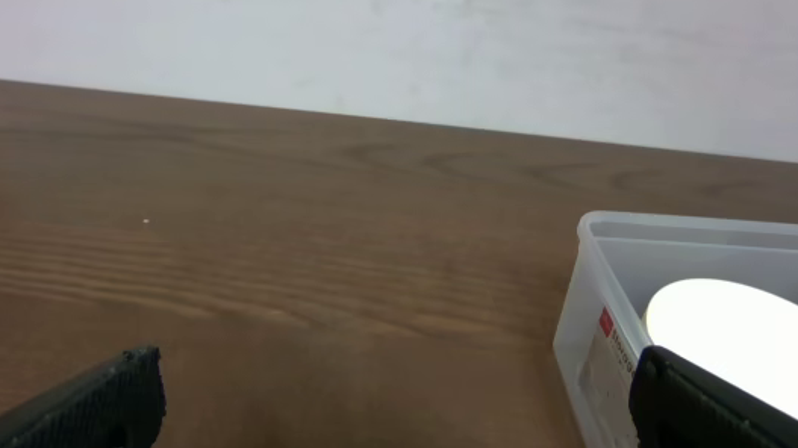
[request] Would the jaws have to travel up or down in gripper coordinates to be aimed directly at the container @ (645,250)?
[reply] Move down.
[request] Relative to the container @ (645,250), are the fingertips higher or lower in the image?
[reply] In the image, the fingertips appear lower than the container @ (645,250).
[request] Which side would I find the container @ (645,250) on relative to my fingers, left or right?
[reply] For the container, it's right.
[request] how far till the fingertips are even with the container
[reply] Still 174 mm.
